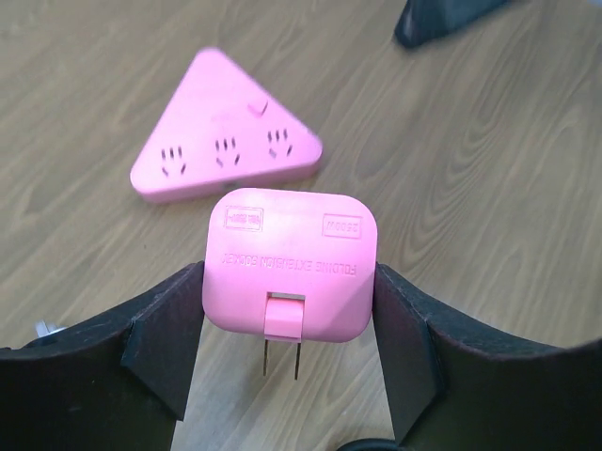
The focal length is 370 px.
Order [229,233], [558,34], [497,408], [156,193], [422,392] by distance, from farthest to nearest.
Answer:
[558,34] → [156,193] → [229,233] → [422,392] → [497,408]

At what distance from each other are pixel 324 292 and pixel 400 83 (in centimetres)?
29.9

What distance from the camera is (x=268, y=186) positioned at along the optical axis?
31.1cm

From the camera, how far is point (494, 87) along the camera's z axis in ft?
1.208

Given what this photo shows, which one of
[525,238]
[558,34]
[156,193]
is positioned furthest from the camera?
[558,34]

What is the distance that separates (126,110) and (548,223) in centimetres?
38.9

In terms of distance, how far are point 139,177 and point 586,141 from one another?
401 millimetres

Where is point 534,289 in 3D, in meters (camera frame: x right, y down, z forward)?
(0.182, 0.047, 0.287)

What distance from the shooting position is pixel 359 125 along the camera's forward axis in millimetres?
343

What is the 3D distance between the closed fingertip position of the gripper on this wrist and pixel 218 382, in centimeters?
14.6

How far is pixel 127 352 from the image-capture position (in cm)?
8.1

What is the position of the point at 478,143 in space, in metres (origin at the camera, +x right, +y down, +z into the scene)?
(0.163, -0.082, 0.341)

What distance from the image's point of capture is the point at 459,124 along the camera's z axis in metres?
0.348

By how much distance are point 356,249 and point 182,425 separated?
190 mm

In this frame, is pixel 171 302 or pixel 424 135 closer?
pixel 171 302

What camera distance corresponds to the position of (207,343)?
26.3cm

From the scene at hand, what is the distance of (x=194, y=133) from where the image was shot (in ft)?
0.941

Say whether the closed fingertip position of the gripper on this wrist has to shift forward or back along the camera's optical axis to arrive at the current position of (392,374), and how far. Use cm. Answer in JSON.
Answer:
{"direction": "back", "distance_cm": 3.7}

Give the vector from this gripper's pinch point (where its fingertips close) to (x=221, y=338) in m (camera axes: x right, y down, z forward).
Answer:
(-0.053, 0.062, 0.115)

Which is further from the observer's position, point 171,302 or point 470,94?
point 470,94

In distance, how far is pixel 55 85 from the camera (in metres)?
0.346

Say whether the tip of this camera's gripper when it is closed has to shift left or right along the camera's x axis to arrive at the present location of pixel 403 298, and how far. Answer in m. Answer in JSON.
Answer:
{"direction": "right", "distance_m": 0.034}

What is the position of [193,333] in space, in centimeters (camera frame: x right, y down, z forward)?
(-3.8, 3.5, 12.7)

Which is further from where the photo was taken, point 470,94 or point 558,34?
point 558,34

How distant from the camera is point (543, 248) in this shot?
30.1 centimetres

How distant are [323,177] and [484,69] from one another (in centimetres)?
21.7

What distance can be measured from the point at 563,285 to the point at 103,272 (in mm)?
360
